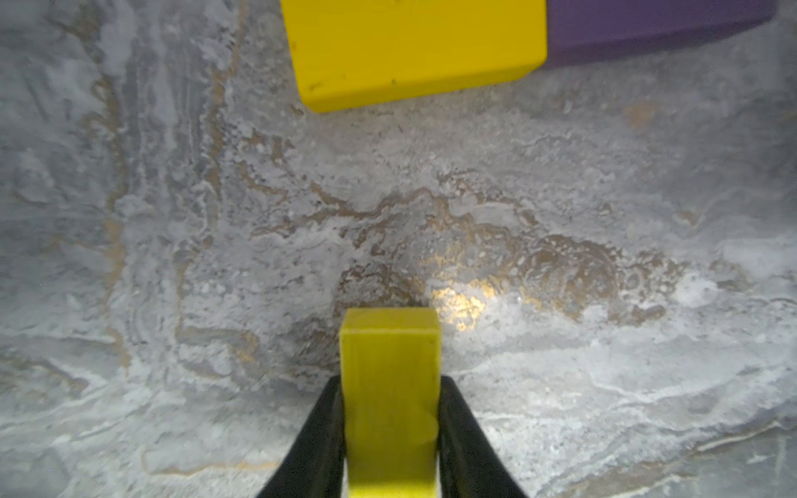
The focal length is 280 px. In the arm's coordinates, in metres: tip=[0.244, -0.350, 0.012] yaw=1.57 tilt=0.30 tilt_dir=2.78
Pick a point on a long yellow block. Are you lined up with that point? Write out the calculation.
Long yellow block: at (390, 345)
Going straight down, the gripper lands at: (392, 394)
Error right in the picture ≈ -0.002 m
Error up in the picture ≈ 0.026 m
Picture right, in the arm's axes = (cos(yaw), sin(yaw)) = (cos(1.57), sin(1.57)) = (0.001, 1.000)
Picture up, in the arm's axes = (-sin(yaw), cos(yaw)) = (-1.000, 0.001)
Move = error right × picture right + error up × picture up = -0.002 × (0.001, 1.000) + 0.026 × (-1.000, 0.001) = (-0.026, -0.002) m
New position = tip + move = (0.244, -0.350) + (-0.026, -0.002) = (0.218, -0.352) m
Length of the move = √((-0.026)² + (-0.002)²) = 0.026 m
Lined up (within 0.02 m)? 0.026 ≥ 0.02, so no
